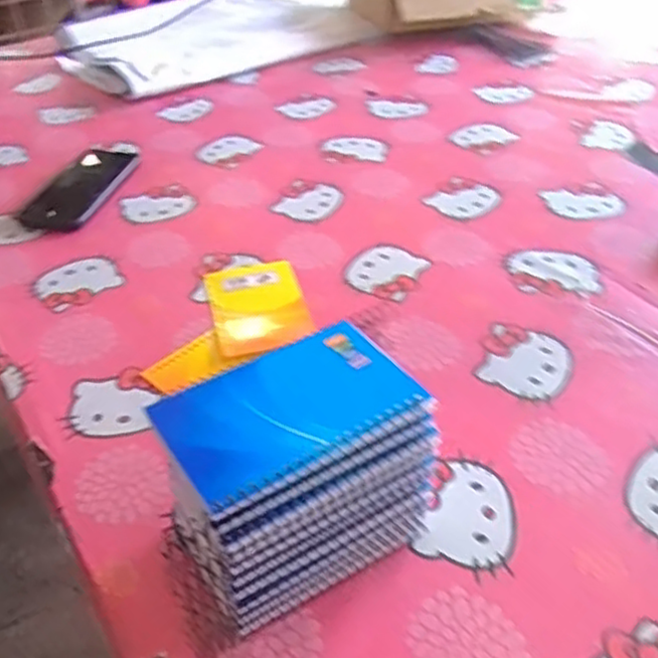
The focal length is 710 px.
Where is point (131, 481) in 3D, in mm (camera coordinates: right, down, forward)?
(-135, 104, 481)

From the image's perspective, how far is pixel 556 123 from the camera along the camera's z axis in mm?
909

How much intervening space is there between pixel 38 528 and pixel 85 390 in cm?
100.5

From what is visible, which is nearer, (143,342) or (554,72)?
(143,342)

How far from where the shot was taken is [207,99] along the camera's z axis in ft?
3.201

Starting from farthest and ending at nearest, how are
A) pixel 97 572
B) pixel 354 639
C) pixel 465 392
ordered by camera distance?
1. pixel 465 392
2. pixel 97 572
3. pixel 354 639

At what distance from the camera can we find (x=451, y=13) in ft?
3.668

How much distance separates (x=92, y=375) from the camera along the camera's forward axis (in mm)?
567

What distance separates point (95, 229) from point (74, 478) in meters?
0.335

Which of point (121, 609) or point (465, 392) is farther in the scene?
point (465, 392)

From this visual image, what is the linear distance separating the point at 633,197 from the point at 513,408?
352 mm

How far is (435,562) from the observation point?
0.430 m

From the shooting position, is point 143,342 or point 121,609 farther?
point 143,342

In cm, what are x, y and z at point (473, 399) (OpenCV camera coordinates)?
(10.8, 5.3, 53.3)

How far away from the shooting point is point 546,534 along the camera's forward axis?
1.448ft

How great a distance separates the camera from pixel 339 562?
0.406 meters

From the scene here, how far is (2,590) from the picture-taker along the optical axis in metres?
1.423

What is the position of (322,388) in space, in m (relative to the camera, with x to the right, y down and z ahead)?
(-0.004, 0.033, 0.385)

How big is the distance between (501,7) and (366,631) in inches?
41.11

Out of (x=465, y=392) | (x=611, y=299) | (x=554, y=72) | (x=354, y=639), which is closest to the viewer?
(x=354, y=639)

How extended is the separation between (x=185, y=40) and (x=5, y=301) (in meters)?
0.653

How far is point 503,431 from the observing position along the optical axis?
50.7 cm

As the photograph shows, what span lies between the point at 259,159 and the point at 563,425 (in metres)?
0.517
